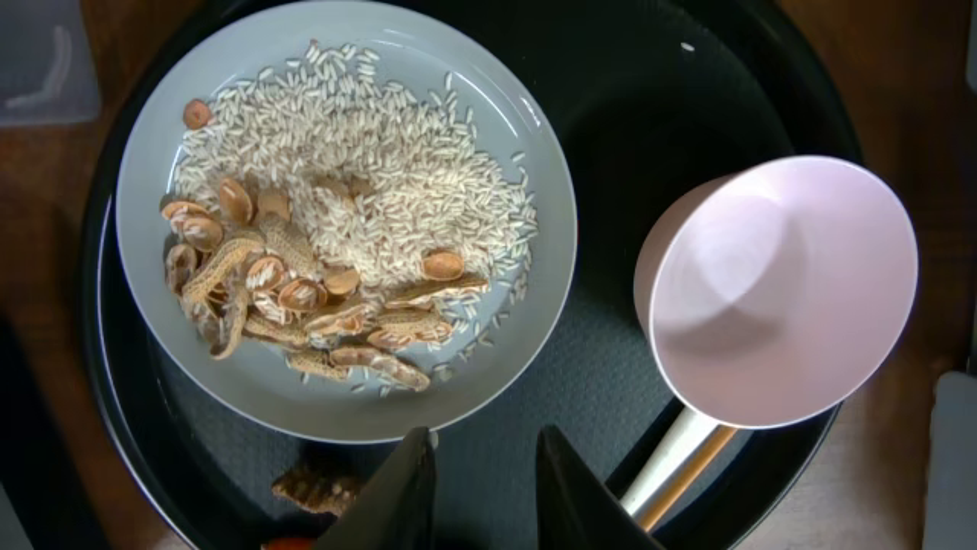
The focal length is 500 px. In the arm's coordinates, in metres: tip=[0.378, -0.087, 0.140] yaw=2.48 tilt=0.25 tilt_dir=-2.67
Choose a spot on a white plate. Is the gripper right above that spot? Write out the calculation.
White plate: at (324, 413)
Going straight down, the gripper lands at: (455, 284)
Offset right in the picture ≈ -0.063 m
Offset up in the picture ≈ -0.064 m
Picture right, in the arm's axes = (cos(yaw), sin(yaw)) = (cos(2.48), sin(2.48)) = (-0.789, 0.614)
Picture up, in the arm's axes = (-sin(yaw), cos(yaw)) = (-0.614, -0.789)
Move = offset right × picture right + offset up × picture up = -0.063 × (-0.789, 0.614) + (-0.064) × (-0.614, -0.789) = (0.089, 0.012) m
Target = tip + move = (0.378, -0.087) + (0.089, 0.012) = (0.467, -0.075) m
Distance to move = √(0.089² + 0.012²) = 0.090 m
Lined up (within 0.02 m)? 0.090 ≥ 0.02, so no
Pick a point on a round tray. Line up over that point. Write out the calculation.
Round tray: at (680, 86)
Going straight down, the gripper lands at: (455, 284)
Offset right in the picture ≈ 0.103 m
Offset up in the picture ≈ 0.089 m
Picture right, in the arm's axes = (cos(yaw), sin(yaw)) = (cos(2.48), sin(2.48)) = (-0.789, 0.614)
Picture up, in the arm's axes = (-sin(yaw), cos(yaw)) = (-0.614, -0.789)
Move = offset right × picture right + offset up × picture up = 0.103 × (-0.789, 0.614) + 0.089 × (-0.614, -0.789) = (-0.136, -0.007) m
Target = tip + move = (0.378, -0.087) + (-0.136, -0.007) = (0.242, -0.094) m
Distance to move = √((-0.136)² + (-0.007)²) = 0.136 m
Lined up to begin with (within 0.02 m)? 0.136 ≥ 0.02, so no
